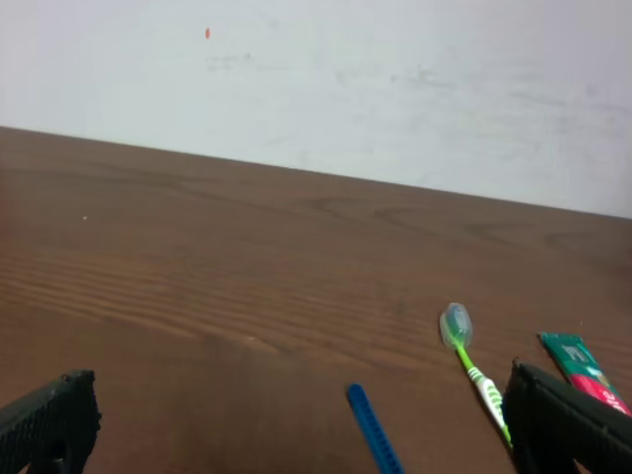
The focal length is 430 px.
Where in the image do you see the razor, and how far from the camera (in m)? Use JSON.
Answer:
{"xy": [371, 428], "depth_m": 0.273}

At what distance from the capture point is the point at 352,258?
445 mm

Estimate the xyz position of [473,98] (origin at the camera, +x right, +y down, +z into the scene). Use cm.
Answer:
(19.9, -17.7, 55.5)

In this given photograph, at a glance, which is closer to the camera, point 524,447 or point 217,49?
point 524,447

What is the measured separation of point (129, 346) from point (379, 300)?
21.4 cm

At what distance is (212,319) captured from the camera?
1.127 feet

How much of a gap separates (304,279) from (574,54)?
425mm

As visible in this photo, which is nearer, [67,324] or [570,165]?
[67,324]

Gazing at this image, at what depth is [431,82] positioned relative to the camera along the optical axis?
54.9 centimetres

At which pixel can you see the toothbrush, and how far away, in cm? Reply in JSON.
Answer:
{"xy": [468, 362], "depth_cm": 32.9}

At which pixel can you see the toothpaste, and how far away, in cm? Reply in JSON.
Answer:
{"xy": [579, 368], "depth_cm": 33.1}

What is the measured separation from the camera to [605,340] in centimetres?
38.8

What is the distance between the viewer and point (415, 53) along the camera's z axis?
0.533m

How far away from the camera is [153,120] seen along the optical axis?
60.3cm

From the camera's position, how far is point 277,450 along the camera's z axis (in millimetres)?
257

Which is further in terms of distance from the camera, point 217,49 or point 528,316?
point 217,49

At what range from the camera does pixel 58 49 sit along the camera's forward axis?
1.846 ft

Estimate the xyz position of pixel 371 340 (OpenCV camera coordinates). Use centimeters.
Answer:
(4.5, 8.4, 34.8)

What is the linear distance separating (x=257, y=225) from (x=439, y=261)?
20.0 cm

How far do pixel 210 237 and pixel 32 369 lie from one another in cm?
20.5
